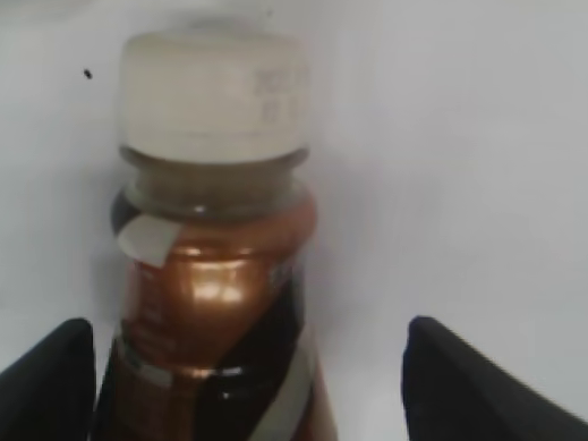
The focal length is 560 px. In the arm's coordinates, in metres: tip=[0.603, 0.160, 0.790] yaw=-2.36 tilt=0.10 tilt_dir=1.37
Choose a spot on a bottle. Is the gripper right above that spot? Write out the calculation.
Bottle: pixel (213, 414)
Where the gripper would land: (249, 358)
Error right in the picture ≈ -0.004 m
Error up in the picture ≈ 0.006 m, ignoring height (the point only appears below the landing spot because of the viewpoint)
Picture right, in the arm's axes = (cos(yaw), sin(yaw)) = (cos(-2.36), sin(-2.36)) = (-0.710, -0.704)
Picture up, in the arm's axes = (-sin(yaw), cos(yaw)) = (0.704, -0.710)
Move = error right × picture right + error up × picture up = -0.004 × (-0.710, -0.704) + 0.006 × (0.704, -0.710) = (0.007, -0.001) m
Target = tip + move = (0.603, 0.160) + (0.007, -0.001) = (0.610, 0.159) m
Length of the move = √(0.007² + (-0.001)²) = 0.007 m
Lined up (within 0.02 m)? 0.007 < 0.02, so yes
